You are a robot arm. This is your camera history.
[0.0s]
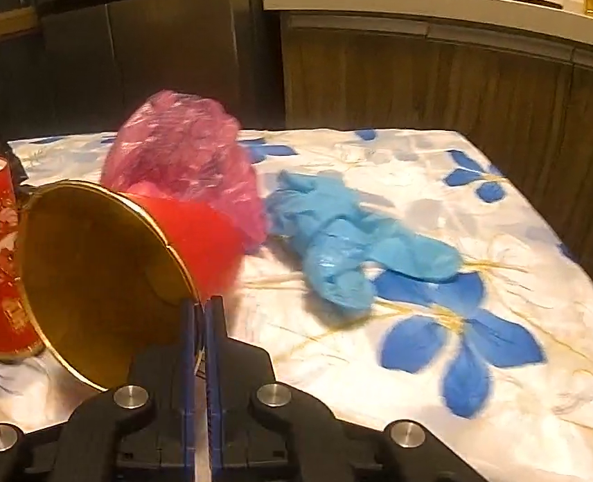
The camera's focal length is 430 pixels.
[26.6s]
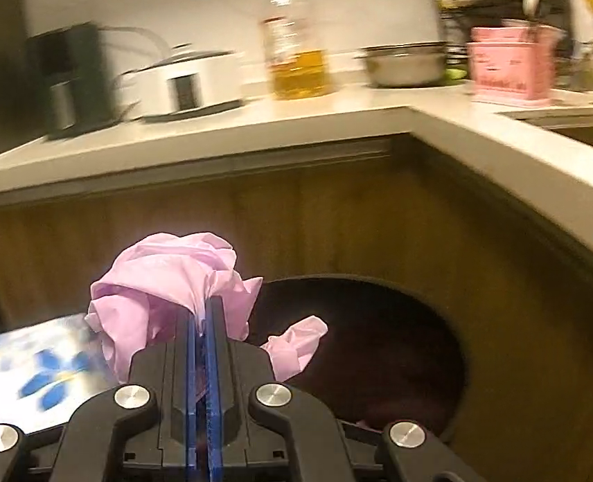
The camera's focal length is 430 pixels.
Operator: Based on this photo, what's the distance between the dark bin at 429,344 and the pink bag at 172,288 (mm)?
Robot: roughly 249 mm
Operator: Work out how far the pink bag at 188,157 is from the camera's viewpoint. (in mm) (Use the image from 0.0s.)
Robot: Maybe 233 mm.
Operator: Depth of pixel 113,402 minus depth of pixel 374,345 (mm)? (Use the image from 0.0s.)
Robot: That's about -117 mm.
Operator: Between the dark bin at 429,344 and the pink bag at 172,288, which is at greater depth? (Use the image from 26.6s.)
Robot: It's the dark bin.
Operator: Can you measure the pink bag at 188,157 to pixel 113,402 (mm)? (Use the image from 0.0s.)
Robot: Just about 178 mm.
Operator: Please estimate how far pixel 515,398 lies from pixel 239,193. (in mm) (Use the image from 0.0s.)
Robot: Around 179 mm, point to point.
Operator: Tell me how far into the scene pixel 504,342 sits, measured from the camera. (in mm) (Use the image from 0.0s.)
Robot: Approximately 199 mm.
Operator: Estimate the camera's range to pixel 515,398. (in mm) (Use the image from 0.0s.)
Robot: Around 169 mm.
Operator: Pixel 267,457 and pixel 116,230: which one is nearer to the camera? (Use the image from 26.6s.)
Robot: Going with pixel 267,457.
